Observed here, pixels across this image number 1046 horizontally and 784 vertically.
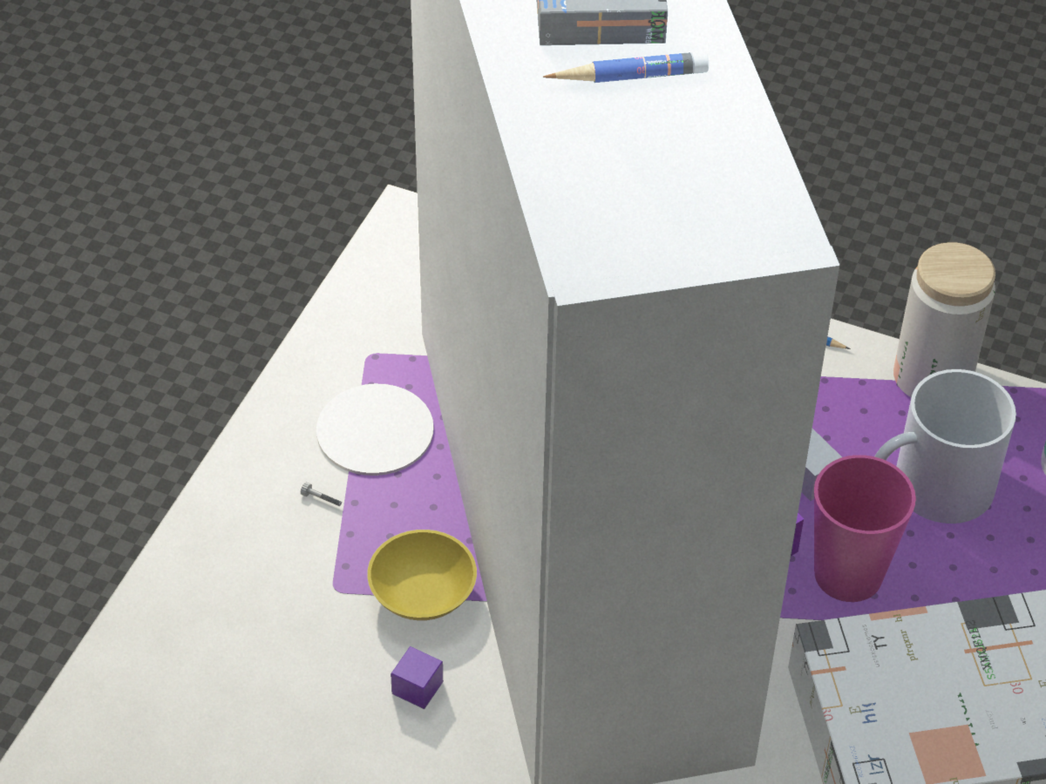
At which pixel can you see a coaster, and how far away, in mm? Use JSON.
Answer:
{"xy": [375, 429], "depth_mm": 1954}

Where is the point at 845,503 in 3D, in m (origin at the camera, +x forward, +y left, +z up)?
(1.837, -0.268, -0.092)

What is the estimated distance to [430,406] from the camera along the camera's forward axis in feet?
6.490

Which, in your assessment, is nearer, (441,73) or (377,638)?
(441,73)

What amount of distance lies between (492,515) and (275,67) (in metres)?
1.664

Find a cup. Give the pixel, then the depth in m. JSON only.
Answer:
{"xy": [862, 507], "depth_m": 1.840}

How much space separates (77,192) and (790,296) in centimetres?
191.3

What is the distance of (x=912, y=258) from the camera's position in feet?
9.841

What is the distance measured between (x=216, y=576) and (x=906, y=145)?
1605 millimetres

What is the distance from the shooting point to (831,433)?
1.963 meters

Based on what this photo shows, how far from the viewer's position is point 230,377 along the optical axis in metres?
2.842

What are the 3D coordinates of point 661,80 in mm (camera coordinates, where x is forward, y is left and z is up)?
(1427, -89, 201)

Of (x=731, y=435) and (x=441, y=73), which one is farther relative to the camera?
(x=441, y=73)

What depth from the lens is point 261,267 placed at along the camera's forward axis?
9.754ft

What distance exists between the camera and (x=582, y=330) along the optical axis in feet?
4.311

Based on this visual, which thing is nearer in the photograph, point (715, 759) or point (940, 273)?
point (715, 759)

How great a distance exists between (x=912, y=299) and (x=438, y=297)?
1.350 feet

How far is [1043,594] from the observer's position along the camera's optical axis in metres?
1.773

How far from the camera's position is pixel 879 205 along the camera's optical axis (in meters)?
3.067
